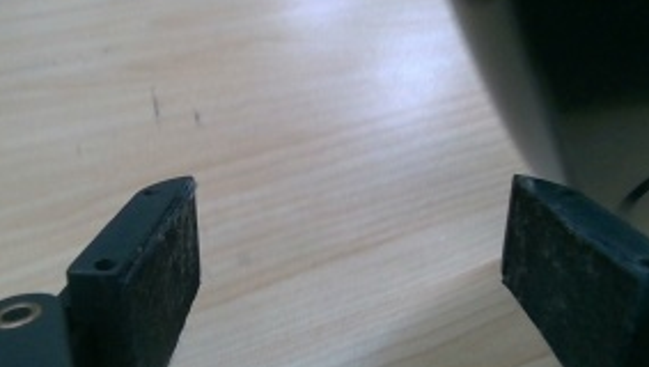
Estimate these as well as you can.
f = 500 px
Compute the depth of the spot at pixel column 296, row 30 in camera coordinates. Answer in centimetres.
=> 34.3cm
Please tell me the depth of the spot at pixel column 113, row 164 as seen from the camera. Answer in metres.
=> 0.247m
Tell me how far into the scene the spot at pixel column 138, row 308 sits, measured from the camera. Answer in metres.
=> 0.072m
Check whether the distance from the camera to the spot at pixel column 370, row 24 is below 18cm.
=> no
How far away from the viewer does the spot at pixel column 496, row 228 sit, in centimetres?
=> 22.4cm
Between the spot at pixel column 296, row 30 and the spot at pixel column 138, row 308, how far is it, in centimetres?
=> 29.8cm
